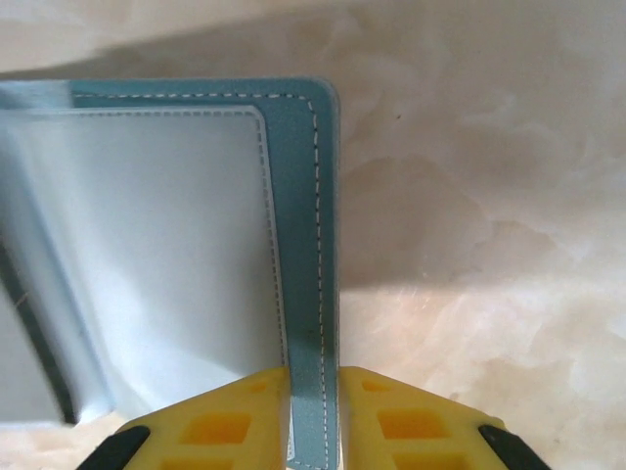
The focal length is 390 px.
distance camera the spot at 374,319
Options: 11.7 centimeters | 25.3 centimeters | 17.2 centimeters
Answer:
11.7 centimeters
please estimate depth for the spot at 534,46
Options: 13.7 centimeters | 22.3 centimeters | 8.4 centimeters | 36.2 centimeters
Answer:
8.4 centimeters
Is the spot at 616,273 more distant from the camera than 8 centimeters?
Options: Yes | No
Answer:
Yes
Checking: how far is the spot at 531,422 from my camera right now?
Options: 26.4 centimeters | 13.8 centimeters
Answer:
13.8 centimeters
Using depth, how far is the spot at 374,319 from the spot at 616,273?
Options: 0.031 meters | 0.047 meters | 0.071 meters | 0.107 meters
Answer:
0.071 meters
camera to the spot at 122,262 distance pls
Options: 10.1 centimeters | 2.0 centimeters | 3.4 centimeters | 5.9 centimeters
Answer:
10.1 centimeters
